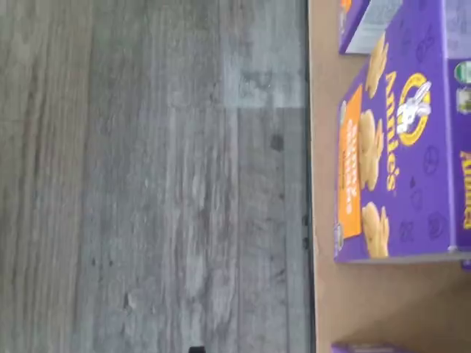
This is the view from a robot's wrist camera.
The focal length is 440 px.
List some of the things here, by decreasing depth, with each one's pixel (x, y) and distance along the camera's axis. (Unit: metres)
brown cardboard box: [418, 308]; 0.362 m
purple cracker box: [362, 23]; 0.350 m
purple cracker box: [403, 181]; 0.223 m

